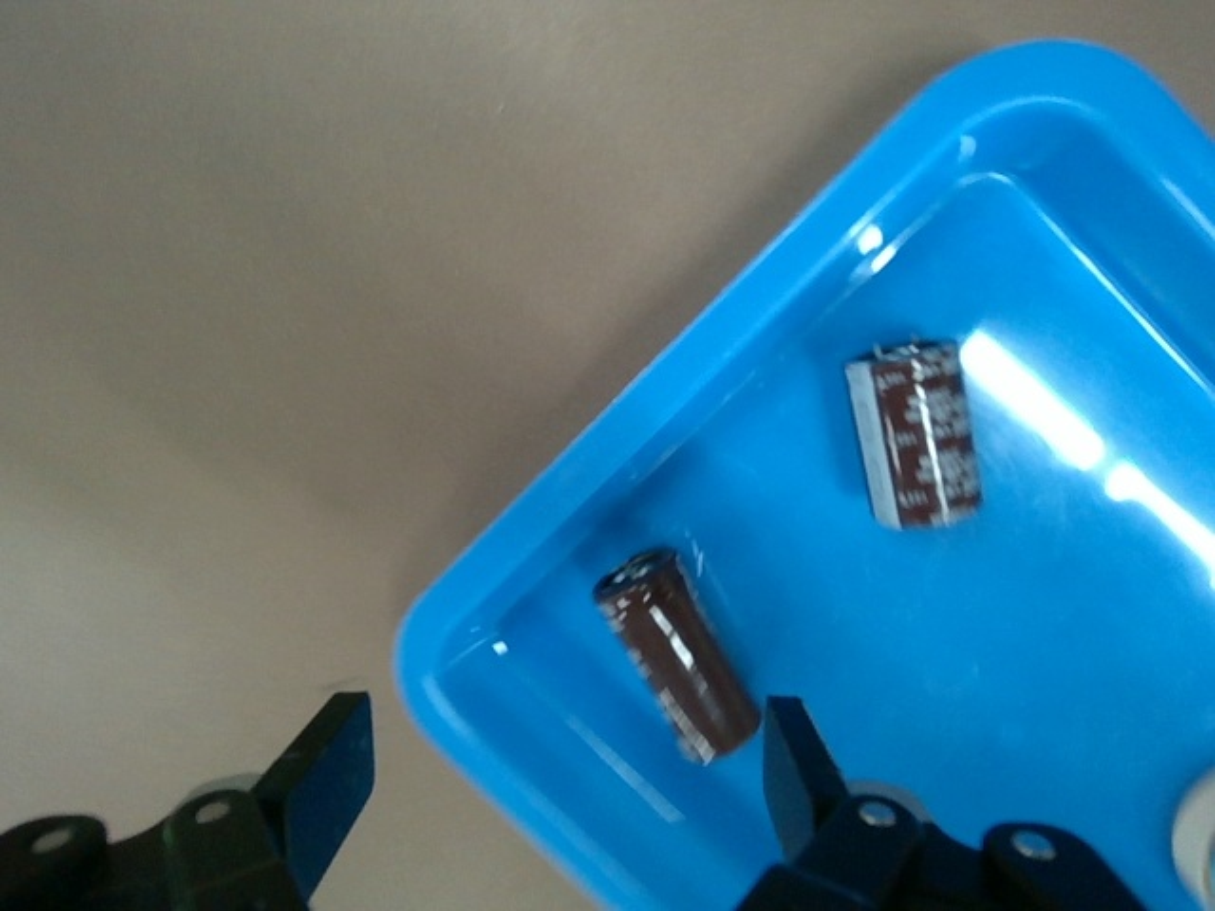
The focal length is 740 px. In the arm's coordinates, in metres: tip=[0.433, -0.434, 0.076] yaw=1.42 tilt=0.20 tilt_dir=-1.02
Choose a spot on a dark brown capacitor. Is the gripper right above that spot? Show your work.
Dark brown capacitor: at (648, 602)
Where the gripper would land: (607, 633)
Error right in the image ≈ 0.013 m
Error up in the image ≈ 0.010 m
Image right, in the arm's axes = (cos(yaw), sin(yaw)) = (cos(1.42), sin(1.42)) = (0.150, 0.989)
Image up, in the arm's axes = (-sin(yaw), cos(yaw)) = (-0.989, 0.150)
Move = error right × image right + error up × image up = 0.013 × (0.150, 0.989) + 0.010 × (-0.989, 0.150) = (-0.008, 0.014) m
Target = tip + move = (0.433, -0.434) + (-0.008, 0.014) = (0.425, -0.420) m
Length of the move = √((-0.008)² + 0.014²) = 0.016 m
Lined up (within 0.02 m)? 0.016 < 0.02, so yes
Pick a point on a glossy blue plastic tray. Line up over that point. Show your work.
Glossy blue plastic tray: at (1010, 665)
Where the gripper would land: (607, 633)
Error right in the image ≈ 0.123 m
Error up in the image ≈ -0.018 m
Image right, in the arm's axes = (cos(yaw), sin(yaw)) = (cos(1.42), sin(1.42)) = (0.150, 0.989)
Image up, in the arm's axes = (-sin(yaw), cos(yaw)) = (-0.989, 0.150)
Move = error right × image right + error up × image up = 0.123 × (0.150, 0.989) + (-0.018) × (-0.989, 0.150) = (0.036, 0.119) m
Target = tip + move = (0.433, -0.434) + (0.036, 0.119) = (0.469, -0.315) m
Length of the move = √(0.036² + 0.119²) = 0.124 m
Already lined up (within 0.02 m)? 0.124 ≥ 0.02, so no
